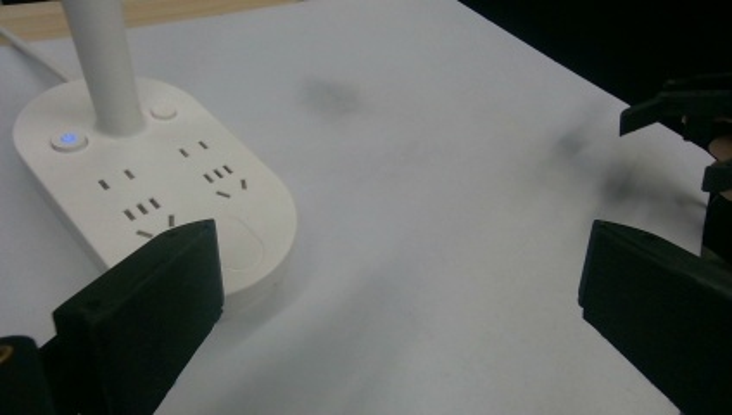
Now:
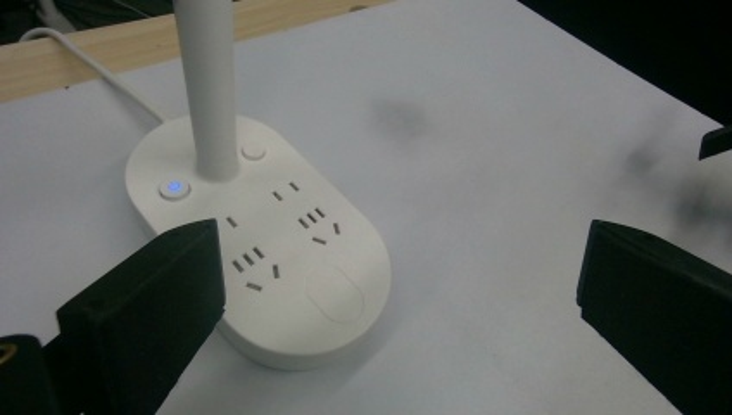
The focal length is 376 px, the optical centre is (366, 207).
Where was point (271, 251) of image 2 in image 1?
[169, 202]
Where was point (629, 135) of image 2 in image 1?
[561, 122]
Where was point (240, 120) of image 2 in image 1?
[149, 81]
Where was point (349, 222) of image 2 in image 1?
[258, 179]
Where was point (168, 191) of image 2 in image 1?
[60, 142]
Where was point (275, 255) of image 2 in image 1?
[172, 205]
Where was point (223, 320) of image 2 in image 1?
[104, 262]
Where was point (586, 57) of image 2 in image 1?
[523, 54]
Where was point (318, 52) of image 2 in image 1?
[253, 36]
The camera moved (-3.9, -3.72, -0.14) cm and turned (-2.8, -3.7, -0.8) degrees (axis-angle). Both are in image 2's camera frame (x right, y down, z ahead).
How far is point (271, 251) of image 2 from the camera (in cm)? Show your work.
Match in image 1: (169, 202)
Lens distortion: small
Corrected for the turn = (169, 202) rotated by (2.8, 3.7, 0.8) degrees = (199, 182)
Parallax in x = 199 - 271 = -72 px
Pixels from centre = 199 - 366 = -167 px
Depth = (focal length * move right - pixels from centre * move ahead) / parallax = (376 * (-3.9) - (-167) * (-0.14)) / (-72) = (-1466.4 - 23.38) / (-72) = -1489.78 / (-72) = 20.7 cm
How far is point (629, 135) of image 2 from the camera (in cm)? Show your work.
Match in image 1: (561, 122)
Lens distortion: small
Corrected for the turn = (561, 122) rotated by (2.8, 3.7, 0.8) degrees = (597, 102)
Parallax in y = 102 - 135 = -33 px
Pixels from centre = 102 - 207 = -105 px
Depth = (focal length * move down - pixels from centre * move ahead) / parallax = (376 * (-3.72) - (-105) * (-0.14)) / (-33) = (-1398.72 - 14.7) / (-33) = -1413.42 / (-33) = 42.8 cm
